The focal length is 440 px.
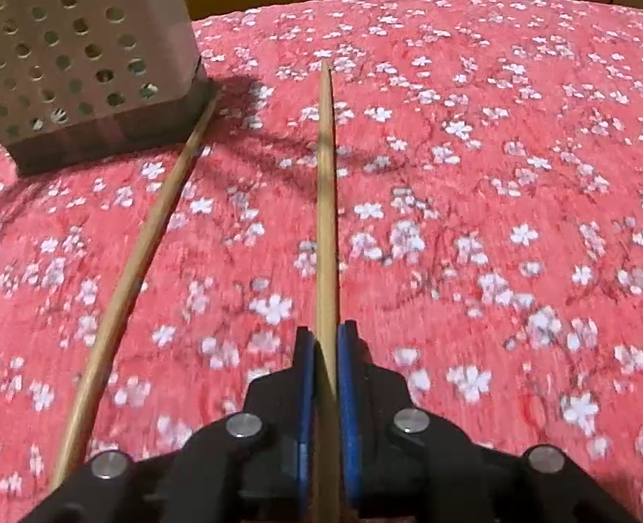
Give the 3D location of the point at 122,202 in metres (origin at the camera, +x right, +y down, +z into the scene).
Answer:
(-0.091, -0.026, 0.183)

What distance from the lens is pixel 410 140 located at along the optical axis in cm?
18.3

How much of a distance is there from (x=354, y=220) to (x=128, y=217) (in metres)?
0.10

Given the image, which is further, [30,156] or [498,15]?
[498,15]

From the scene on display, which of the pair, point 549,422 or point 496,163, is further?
point 496,163

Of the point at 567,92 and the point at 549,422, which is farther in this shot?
the point at 567,92

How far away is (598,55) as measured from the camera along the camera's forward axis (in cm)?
21.9

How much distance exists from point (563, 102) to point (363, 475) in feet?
0.68

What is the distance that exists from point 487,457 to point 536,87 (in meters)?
0.20

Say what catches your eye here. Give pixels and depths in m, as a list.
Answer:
- darker chopstick [326, 197]: 0.166 m

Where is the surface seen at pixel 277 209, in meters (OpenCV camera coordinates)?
(-0.017, -0.020, 0.167)

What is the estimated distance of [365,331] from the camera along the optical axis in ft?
0.43

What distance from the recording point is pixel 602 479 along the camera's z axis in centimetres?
9.3

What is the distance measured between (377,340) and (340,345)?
0.070 feet

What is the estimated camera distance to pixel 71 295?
0.505ft

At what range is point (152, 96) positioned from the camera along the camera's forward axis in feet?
0.61

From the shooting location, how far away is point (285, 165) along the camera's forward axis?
7.17 inches

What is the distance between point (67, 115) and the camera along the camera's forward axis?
0.608 ft
